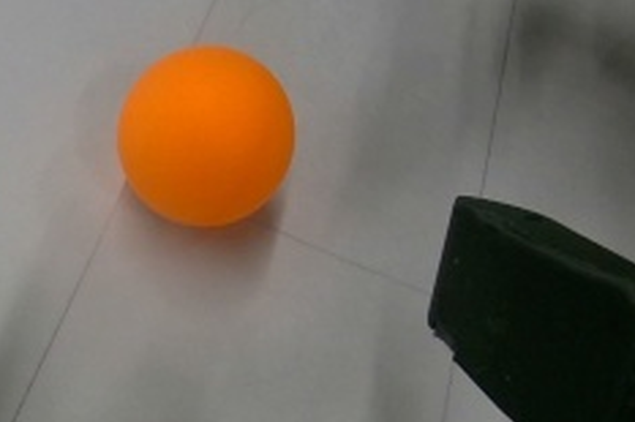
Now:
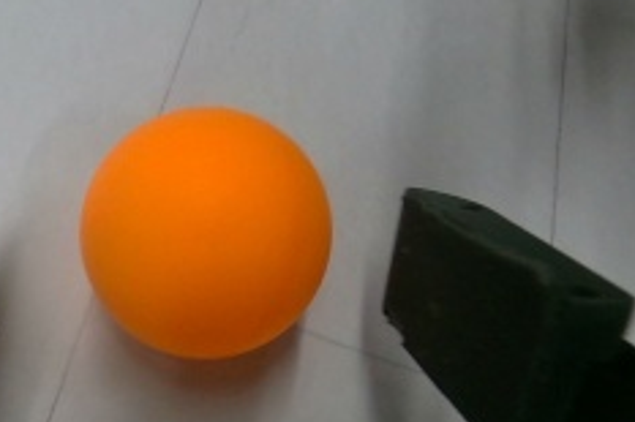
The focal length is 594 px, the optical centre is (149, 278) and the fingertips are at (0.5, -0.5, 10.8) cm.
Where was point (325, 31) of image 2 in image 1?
[313, 22]
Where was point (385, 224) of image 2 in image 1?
[350, 165]
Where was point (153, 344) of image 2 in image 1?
[165, 214]
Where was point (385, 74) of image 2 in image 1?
[358, 57]
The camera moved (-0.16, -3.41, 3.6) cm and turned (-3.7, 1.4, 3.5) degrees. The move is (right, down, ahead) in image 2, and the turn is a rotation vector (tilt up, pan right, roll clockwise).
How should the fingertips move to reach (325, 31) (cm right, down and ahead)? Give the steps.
Match in image 1: (313, 22)
Lens distortion: small
Corrected for the turn = (313, 22) rotated by (3.7, -1.4, -3.5) degrees = (285, -33)
Disparity in y = -33 - 31 = -64 px
Pixels from centre = -33 - 278 = -311 px
Depth = (focal length · move down - pixels from centre · move ahead) / disparity = (594 · (-3.41) - (-311) · 3.6) / (-64) = (-2025.54 - (-1119.6)) / (-64) = -905.94 / (-64) = 14.2 cm
Right of the camera = (x - centre x) · depth / focal length = (325 - 149) · 14.2 / 594 = 4.2 cm
Down from the camera = (y - centre y) · depth / focal length = (31 - 278) · 14.2 / 594 = -5.9 cm
From the fingertips = (right, down, depth) - fingertips = (4.2, -5.9, 14.2) - (0.5, -0.5, 10.8) = (3.7, -5.4, 3.4) cm
Between the fingers? no
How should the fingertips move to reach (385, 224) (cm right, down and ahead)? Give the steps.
Match in image 1: (350, 165)
Lens distortion: small
Corrected for the turn = (350, 165) rotated by (3.7, -1.4, -3.5) degrees = (328, 114)
Disparity in y = 114 - 224 = -110 px
Pixels from centre = 114 - 278 = -164 px
Depth = (focal length · move down - pixels from centre · move ahead) / disparity = (594 · (-3.41) - (-164) · 3.6) / (-110) = (-2025.54 - (-590.4)) / (-110) = -1435.14 / (-110) = 13.0 cm
Right of the camera = (x - centre x) · depth / focal length = (385 - 149) · 13.0 / 594 = 5.2 cm
Down from the camera = (y - centre y) · depth / focal length = (224 - 278) · 13.0 / 594 = -1.2 cm
From the fingertips = (right, down, depth) - fingertips = (5.2, -1.2, 13.0) - (0.5, -0.5, 10.8) = (4.7, -0.7, 2.2) cm
Between the fingers? no
